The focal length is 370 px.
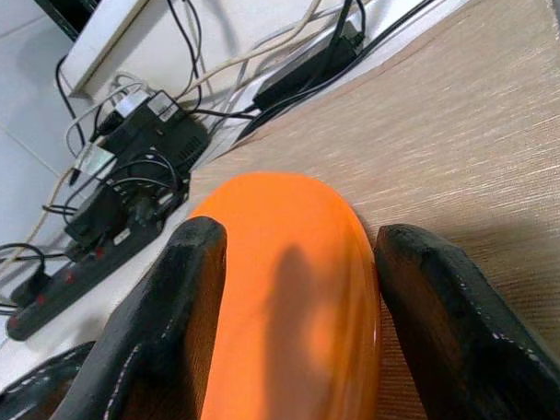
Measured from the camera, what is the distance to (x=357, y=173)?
217 mm

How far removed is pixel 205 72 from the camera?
0.544 m

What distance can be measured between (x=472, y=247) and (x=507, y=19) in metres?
0.176

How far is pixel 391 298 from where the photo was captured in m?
0.092

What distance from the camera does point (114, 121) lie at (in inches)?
21.84

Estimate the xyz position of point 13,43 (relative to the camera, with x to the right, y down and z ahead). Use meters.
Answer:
(-0.481, -0.300, 0.650)

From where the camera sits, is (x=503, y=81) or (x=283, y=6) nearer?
(x=503, y=81)

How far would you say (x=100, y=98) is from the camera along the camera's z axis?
0.692 m

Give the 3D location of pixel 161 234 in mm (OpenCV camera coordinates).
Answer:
(-138, 28, 428)

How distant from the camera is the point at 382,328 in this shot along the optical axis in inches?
4.03

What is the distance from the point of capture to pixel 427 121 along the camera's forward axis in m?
0.207

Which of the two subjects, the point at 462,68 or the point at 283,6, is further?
the point at 283,6

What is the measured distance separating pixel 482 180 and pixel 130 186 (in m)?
0.442

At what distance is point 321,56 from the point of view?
39.7 cm

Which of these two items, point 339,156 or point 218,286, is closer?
point 218,286

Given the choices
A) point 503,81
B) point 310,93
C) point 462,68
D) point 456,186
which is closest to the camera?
point 456,186

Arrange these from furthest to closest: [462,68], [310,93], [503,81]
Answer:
[310,93]
[462,68]
[503,81]

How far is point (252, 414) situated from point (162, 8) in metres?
0.540

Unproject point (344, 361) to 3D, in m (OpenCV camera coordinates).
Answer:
(0.017, 0.040, 0.098)

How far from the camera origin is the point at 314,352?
0.106 m

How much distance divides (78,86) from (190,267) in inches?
29.02

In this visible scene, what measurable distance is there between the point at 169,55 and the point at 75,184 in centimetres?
28.9

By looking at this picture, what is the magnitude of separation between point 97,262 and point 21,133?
367 mm
